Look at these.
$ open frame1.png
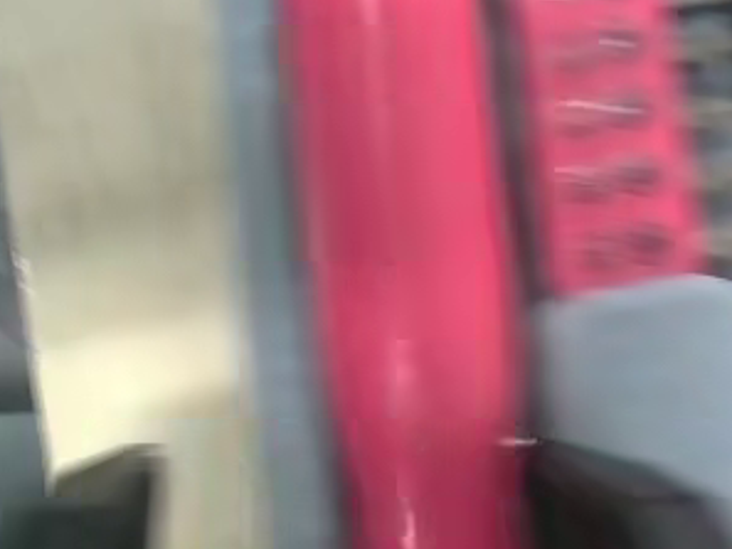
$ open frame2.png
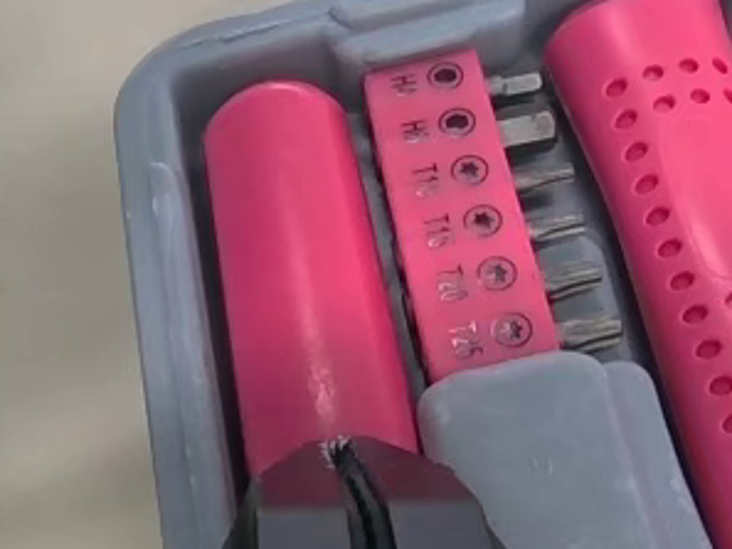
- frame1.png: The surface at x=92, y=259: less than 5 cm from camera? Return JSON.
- {"estimate": false}
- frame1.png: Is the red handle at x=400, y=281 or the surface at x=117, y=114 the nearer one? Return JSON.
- {"estimate": "red handle at x=400, y=281"}
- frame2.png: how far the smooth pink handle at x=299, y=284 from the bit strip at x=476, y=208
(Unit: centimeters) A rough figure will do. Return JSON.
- {"estimate_cm": 3}
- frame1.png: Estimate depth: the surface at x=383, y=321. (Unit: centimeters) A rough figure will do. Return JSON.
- {"estimate_cm": 10}
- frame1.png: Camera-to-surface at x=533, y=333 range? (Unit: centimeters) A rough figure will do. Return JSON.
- {"estimate_cm": 11}
